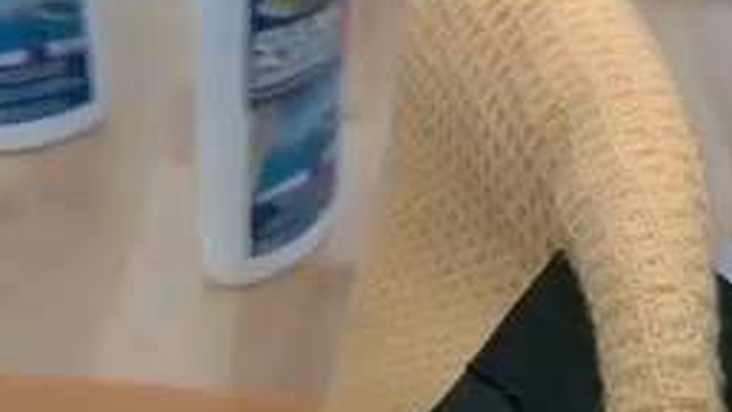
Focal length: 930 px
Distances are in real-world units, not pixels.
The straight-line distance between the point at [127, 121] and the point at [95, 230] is 6.7 centimetres.
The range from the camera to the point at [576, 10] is 12.0 centimetres.
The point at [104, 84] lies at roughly 43.2 centimetres from the camera.
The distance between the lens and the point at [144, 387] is 27.7 centimetres.
